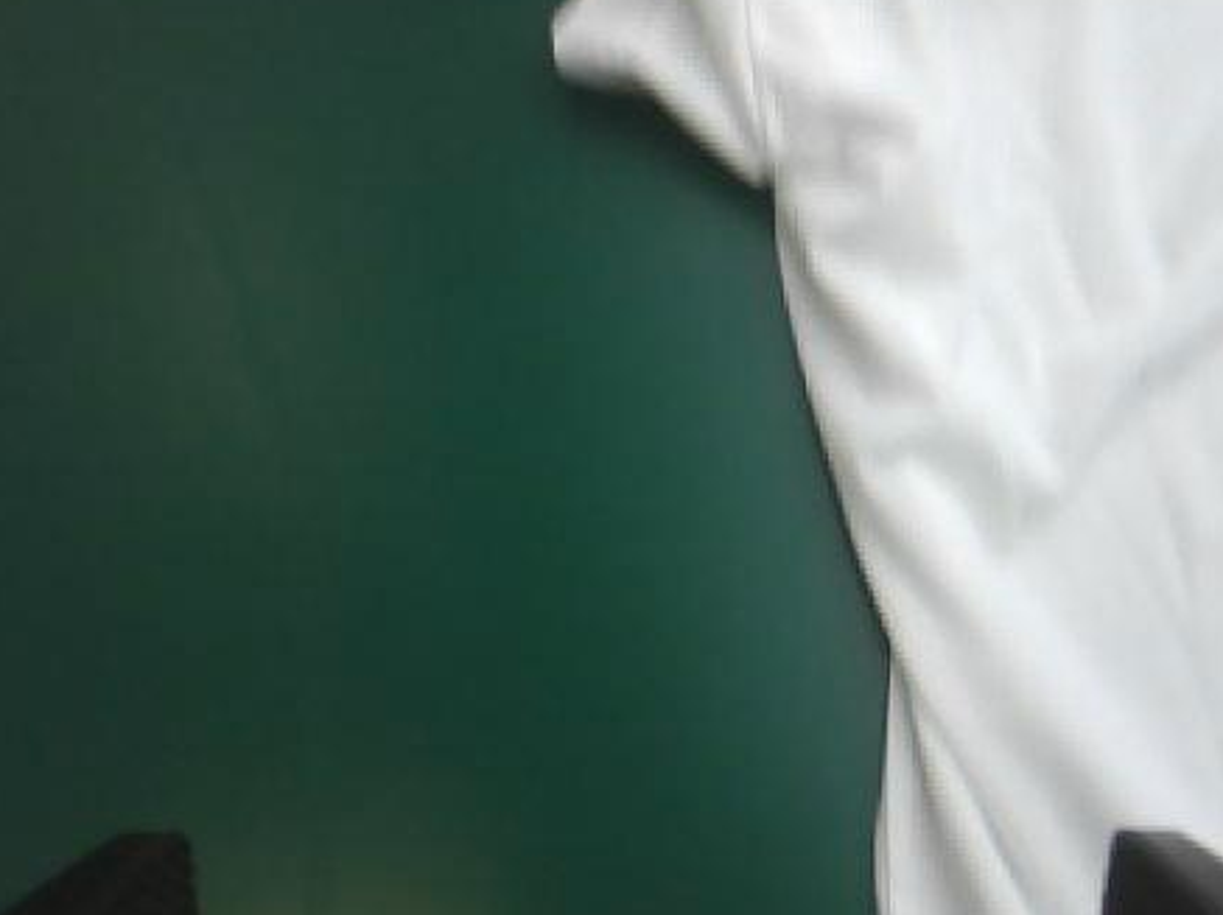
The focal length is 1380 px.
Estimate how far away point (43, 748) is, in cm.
39.3
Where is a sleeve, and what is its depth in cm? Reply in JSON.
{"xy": [664, 29], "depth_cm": 41.7}
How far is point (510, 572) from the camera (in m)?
0.387
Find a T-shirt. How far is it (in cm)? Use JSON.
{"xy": [1168, 253], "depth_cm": 37.4}
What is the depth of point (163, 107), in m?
0.447
